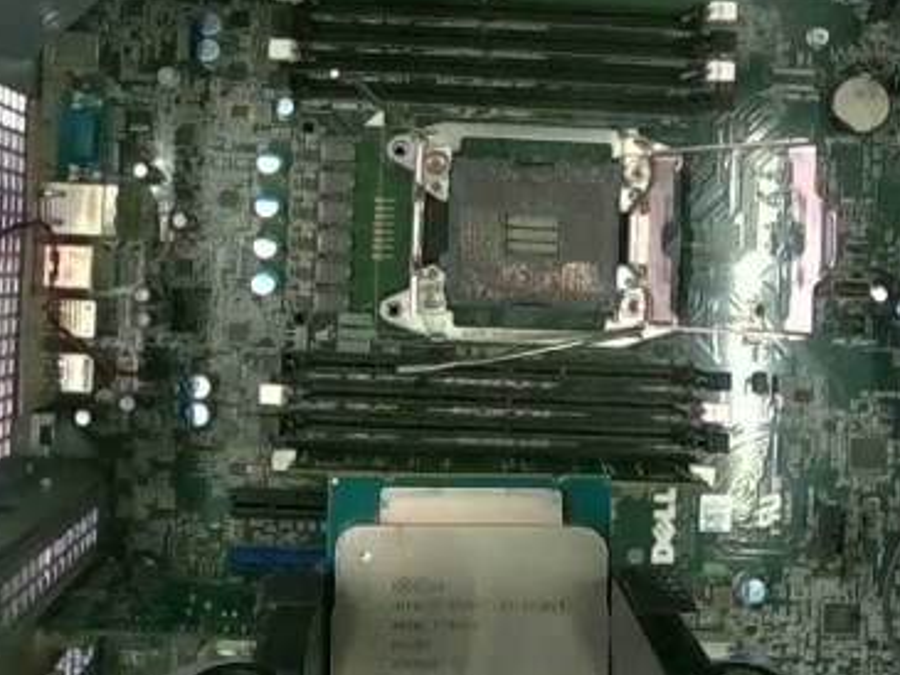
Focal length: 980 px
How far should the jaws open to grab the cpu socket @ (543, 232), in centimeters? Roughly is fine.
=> 9
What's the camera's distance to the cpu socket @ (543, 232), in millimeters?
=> 340
